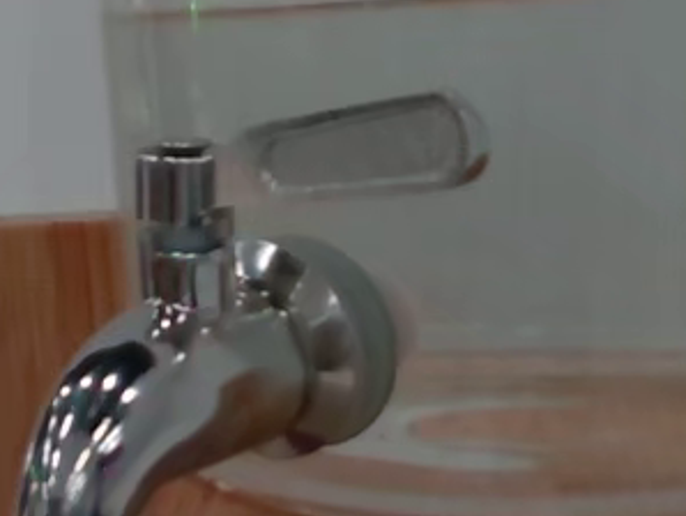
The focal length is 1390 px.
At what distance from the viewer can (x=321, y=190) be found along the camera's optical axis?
16.8 centimetres

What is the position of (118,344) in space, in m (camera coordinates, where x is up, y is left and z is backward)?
(-0.011, 0.030, -0.184)

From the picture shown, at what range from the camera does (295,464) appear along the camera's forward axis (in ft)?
0.709

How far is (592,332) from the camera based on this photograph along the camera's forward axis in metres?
0.208

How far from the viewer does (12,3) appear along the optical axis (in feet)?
1.868

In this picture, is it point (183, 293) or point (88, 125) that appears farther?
point (88, 125)

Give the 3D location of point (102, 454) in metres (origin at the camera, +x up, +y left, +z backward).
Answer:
(-0.025, 0.031, -0.175)

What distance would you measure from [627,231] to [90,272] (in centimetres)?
10.8

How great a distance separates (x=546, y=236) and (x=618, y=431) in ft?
0.104

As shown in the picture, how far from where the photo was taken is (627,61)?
19.9 centimetres

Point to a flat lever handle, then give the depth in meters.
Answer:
(364, 143), 0.163 meters

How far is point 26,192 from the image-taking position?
0.591 metres

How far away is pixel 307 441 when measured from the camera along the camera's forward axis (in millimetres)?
204

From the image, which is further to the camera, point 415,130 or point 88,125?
point 88,125

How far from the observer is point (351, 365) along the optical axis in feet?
0.665

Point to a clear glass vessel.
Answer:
(560, 56)

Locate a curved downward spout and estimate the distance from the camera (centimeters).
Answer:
[100, 461], 17.5 centimeters

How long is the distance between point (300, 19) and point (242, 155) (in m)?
0.031

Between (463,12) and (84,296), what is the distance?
104mm
